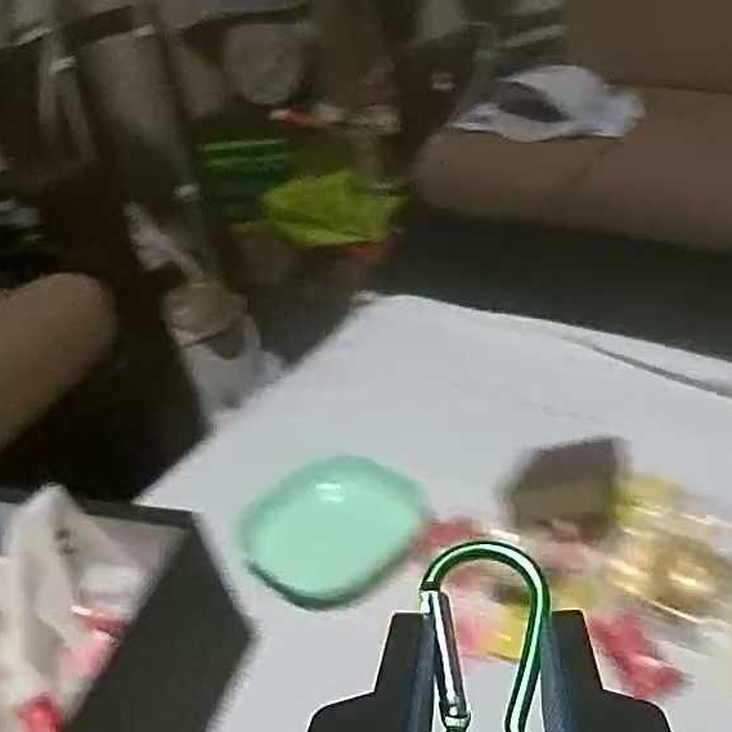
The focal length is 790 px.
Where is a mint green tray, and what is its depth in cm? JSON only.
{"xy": [335, 528], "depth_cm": 58.6}
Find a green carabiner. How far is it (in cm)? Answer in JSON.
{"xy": [489, 663], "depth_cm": 47.4}
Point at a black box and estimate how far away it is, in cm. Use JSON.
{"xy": [200, 585], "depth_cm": 44.7}
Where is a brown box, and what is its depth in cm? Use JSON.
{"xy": [566, 483], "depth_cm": 51.4}
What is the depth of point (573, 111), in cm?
125.5
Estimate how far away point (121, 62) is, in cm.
139.9
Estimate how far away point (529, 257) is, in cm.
129.4
